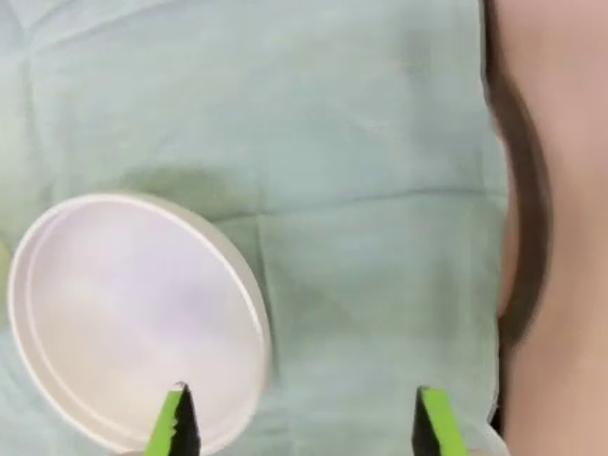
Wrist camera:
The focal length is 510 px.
From where this photo was taken, how far away is point 217,374? Answer in inches.
approx. 8.6 inches
From where this photo was taken, how far away is point 510,395? Answer in inches.
approx. 8.9 inches
From where this photo was taken, how far away is point 121,392? Answer in inches.
approx. 8.6 inches
